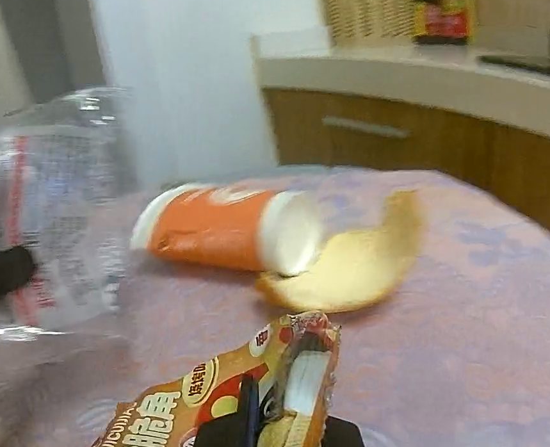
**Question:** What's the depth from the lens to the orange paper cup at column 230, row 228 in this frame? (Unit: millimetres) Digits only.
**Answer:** 236

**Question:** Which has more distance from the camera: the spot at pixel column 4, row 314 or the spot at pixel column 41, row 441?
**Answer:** spot at pixel column 41, row 441

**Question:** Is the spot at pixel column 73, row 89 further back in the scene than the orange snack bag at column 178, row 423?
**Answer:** yes

